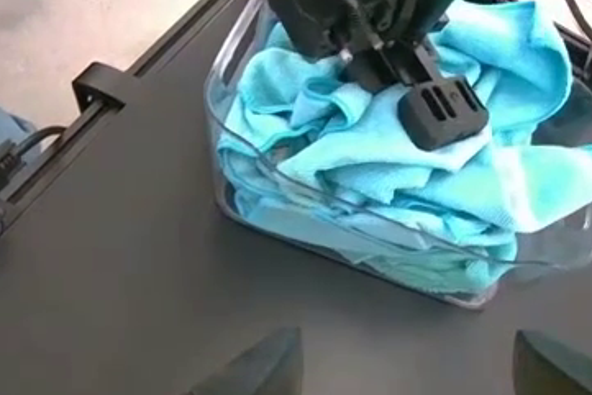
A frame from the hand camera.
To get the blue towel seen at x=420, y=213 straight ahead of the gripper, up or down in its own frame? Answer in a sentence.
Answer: To aim directly at the blue towel seen at x=420, y=213, the end effector must shift, in its own frame, down.
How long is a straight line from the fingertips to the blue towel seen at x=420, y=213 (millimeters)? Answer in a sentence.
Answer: The blue towel seen at x=420, y=213 lies roughly 210 millimeters from the fingertips.
